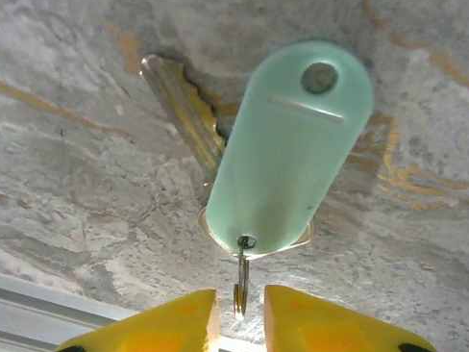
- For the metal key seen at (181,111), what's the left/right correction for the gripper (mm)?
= left 11
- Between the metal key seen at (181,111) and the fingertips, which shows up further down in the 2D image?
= the fingertips
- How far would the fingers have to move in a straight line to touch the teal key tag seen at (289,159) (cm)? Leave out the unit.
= 4.3
